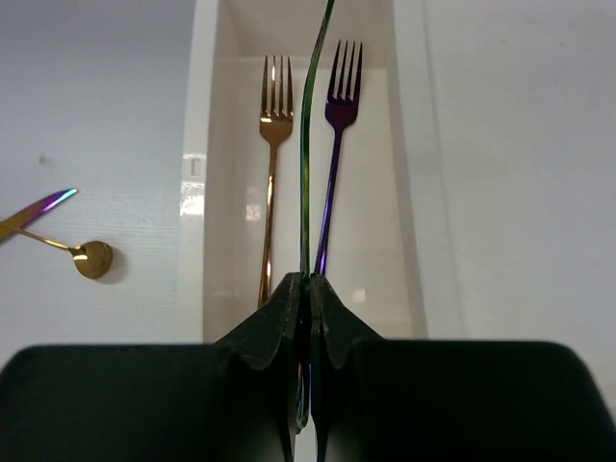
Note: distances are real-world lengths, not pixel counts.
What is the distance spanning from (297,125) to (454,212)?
0.443ft

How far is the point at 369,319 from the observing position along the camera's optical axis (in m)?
0.245

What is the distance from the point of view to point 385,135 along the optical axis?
0.877 ft

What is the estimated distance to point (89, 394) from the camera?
31 millimetres

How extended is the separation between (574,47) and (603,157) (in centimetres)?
6.2

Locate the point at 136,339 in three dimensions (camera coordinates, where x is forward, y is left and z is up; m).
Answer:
(0.389, 0.174, -0.114)

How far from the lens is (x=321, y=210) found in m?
0.258

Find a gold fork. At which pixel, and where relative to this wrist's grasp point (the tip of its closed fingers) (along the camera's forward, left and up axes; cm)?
[272,173], offset (11.3, 2.2, 5.9)

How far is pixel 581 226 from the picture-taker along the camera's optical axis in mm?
181

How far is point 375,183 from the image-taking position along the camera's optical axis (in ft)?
0.855

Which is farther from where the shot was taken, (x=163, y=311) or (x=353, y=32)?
(x=163, y=311)

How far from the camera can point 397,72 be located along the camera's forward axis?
0.190 metres

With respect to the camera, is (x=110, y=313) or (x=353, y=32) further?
(x=110, y=313)

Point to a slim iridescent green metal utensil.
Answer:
(306, 144)

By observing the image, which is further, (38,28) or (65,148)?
(38,28)

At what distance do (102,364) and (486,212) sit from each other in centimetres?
18.3

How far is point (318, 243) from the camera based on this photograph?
253mm

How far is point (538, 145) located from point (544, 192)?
0.95 inches

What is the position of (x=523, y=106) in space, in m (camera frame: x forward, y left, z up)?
(0.193, -0.112, 0.063)

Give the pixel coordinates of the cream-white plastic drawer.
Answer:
[214, 192]

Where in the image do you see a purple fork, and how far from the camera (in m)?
(332,173), 0.261 m
